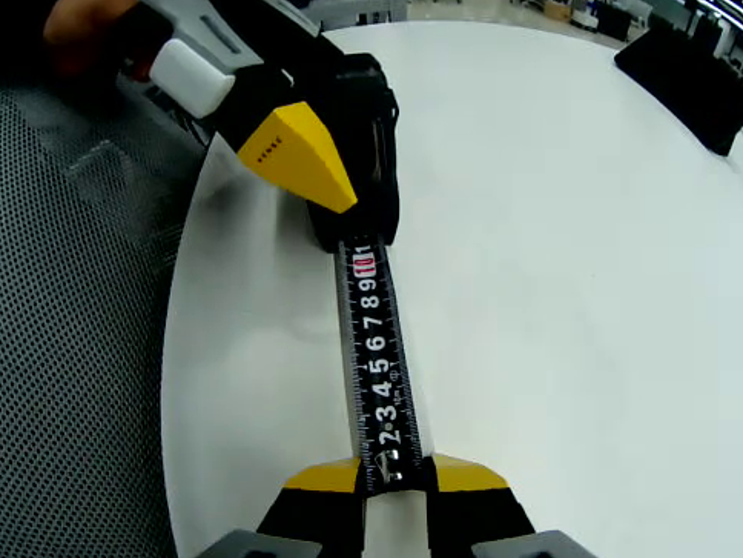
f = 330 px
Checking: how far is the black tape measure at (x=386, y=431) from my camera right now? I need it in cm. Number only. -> 12.0
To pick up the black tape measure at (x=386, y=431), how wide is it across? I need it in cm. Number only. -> 2.4
